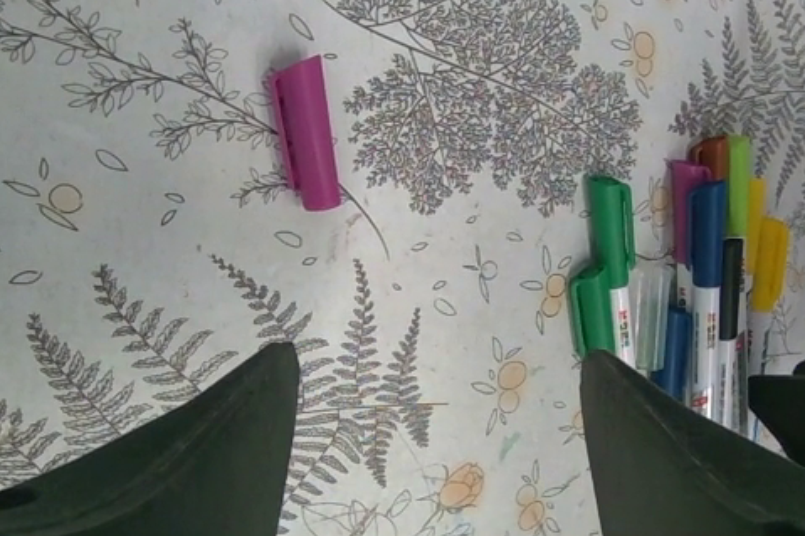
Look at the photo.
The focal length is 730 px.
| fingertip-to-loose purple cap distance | 82 mm |
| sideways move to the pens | 95 mm to the right |
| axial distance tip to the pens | 107 mm |
